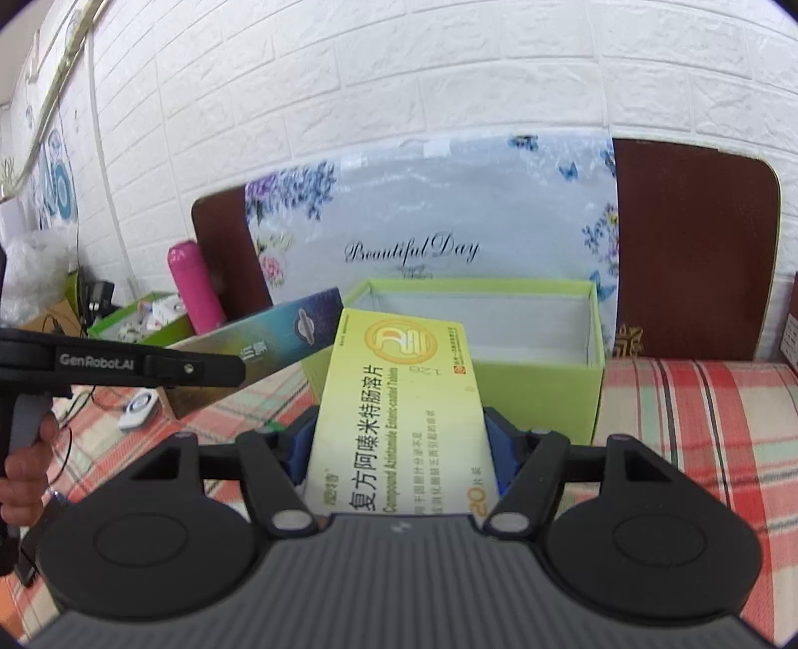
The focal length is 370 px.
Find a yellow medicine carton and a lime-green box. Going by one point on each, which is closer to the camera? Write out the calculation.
Yellow medicine carton: at (400, 440), depth ≈ 12.0 cm
Lime-green box: at (533, 334), depth ≈ 41.1 cm
Depths: 12.0 < 41.1
Answer: yellow medicine carton
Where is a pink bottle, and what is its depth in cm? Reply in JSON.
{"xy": [184, 257], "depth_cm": 52.9}
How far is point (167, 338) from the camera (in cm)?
56.2
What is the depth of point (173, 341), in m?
0.574
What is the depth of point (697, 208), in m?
0.277
